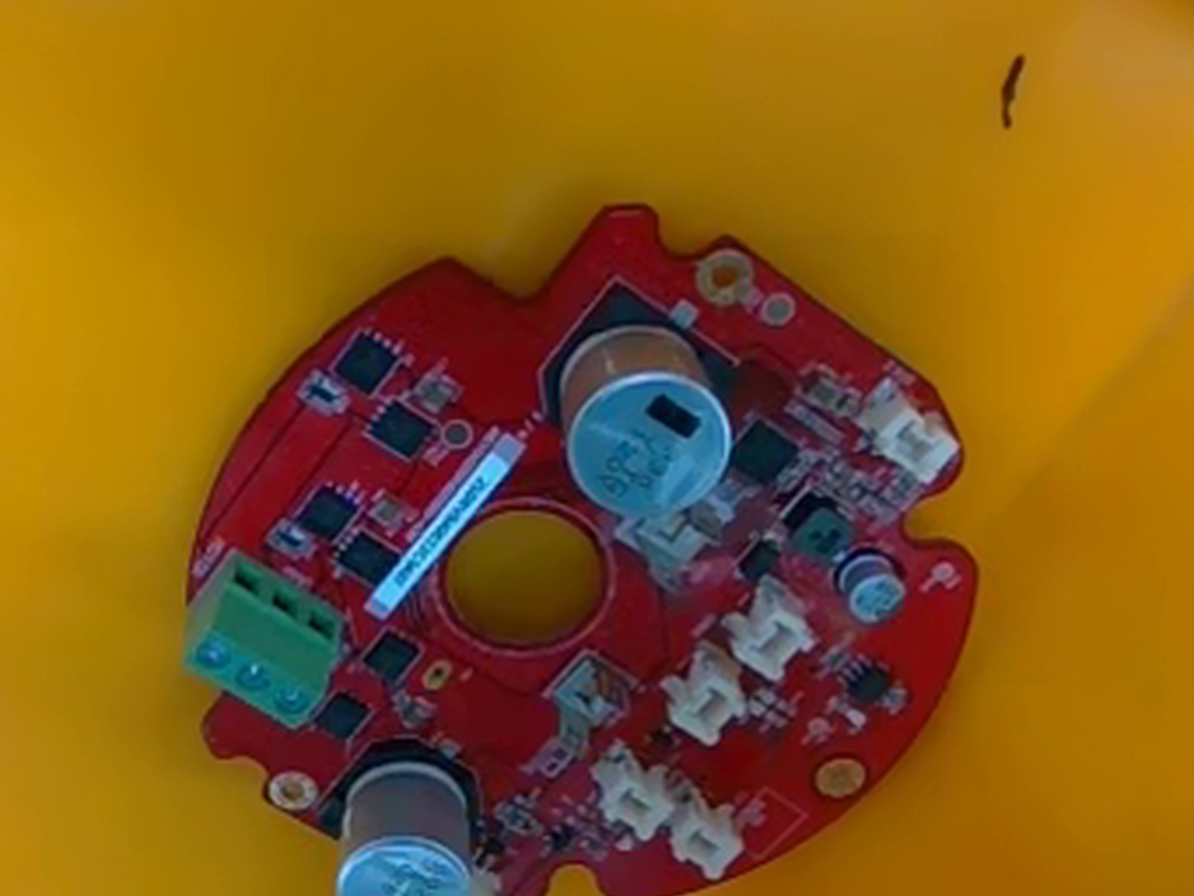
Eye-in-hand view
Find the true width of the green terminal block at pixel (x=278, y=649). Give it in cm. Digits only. 1.7
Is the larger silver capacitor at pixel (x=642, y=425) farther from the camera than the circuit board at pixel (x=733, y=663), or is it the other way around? circuit board
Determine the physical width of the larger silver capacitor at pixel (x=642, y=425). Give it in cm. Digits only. 1.5
